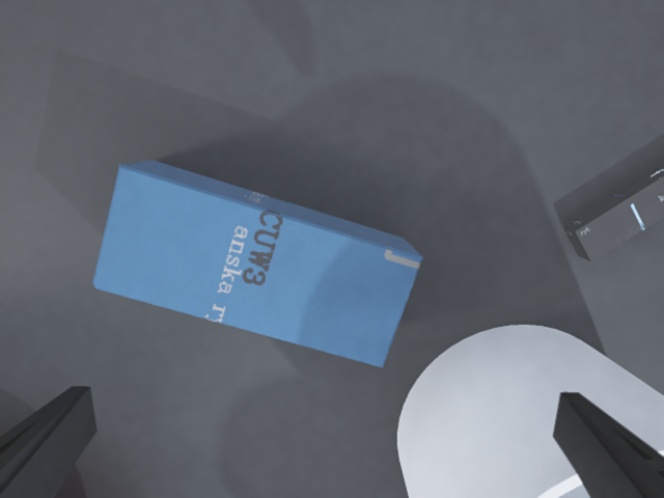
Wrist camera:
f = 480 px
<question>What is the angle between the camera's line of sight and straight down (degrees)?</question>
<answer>About 13 degrees.</answer>
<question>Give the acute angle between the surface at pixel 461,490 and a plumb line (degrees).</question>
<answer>About 0 degrees.</answer>
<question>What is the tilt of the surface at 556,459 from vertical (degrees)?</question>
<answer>About 0 degrees.</answer>
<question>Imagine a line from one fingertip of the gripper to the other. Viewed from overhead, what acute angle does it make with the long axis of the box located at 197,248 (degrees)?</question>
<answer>About 17 degrees.</answer>
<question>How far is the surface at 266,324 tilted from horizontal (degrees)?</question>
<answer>About 0 degrees.</answer>
